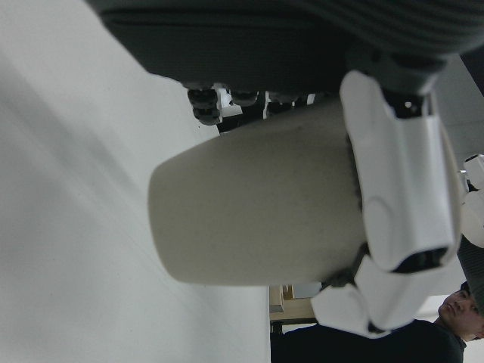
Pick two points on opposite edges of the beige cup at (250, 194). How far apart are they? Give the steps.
Real size ≈ 5.5 cm
Opposite edges: (238, 129), (268, 284)
Size in the image = √((268 - 238)² + (284 - 129)²) = 158 px
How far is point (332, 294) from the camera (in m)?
0.108
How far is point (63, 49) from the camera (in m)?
0.276
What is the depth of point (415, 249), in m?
0.075
